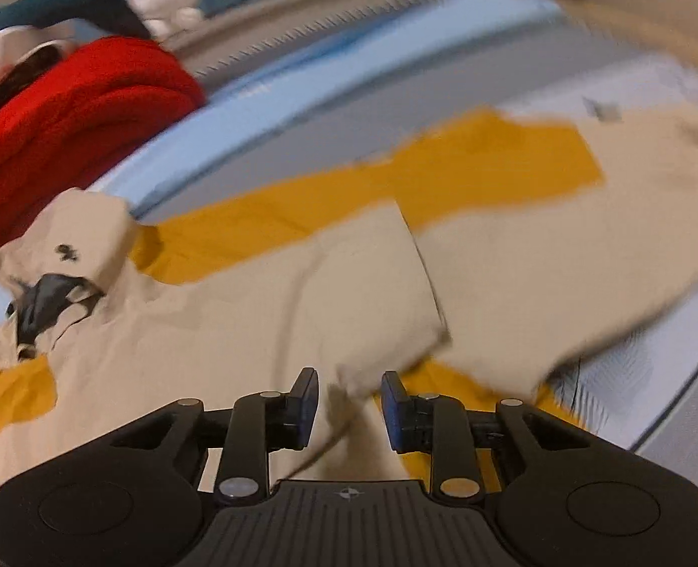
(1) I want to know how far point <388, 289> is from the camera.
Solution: Approx. 22.3 cm
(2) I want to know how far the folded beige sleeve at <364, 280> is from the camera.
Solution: Approx. 23.2 cm
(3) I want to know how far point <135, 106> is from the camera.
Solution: Approx. 44.6 cm
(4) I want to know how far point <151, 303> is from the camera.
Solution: Approx. 29.3 cm
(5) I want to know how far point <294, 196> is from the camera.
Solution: Approx. 34.1 cm
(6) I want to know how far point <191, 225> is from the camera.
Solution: Approx. 35.3 cm
